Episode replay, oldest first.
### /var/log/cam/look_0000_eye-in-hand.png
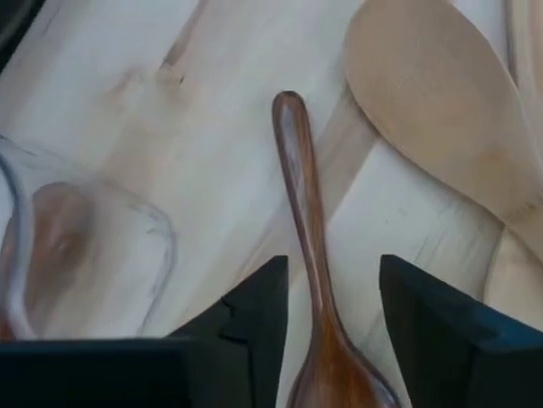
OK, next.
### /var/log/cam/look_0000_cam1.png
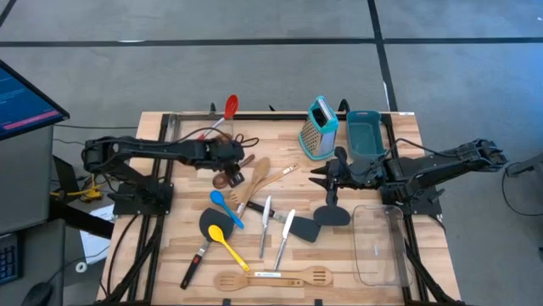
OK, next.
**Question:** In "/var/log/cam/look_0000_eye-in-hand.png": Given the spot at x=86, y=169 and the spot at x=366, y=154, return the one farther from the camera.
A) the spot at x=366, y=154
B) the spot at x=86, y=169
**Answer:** B

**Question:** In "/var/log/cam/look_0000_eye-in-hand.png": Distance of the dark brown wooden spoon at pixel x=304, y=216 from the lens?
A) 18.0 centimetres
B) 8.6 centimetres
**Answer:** A

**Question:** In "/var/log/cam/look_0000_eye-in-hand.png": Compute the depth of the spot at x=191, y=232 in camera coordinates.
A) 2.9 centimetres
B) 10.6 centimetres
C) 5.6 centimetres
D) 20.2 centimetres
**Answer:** D

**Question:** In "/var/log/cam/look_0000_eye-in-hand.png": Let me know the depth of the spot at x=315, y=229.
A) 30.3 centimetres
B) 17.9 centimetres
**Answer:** B

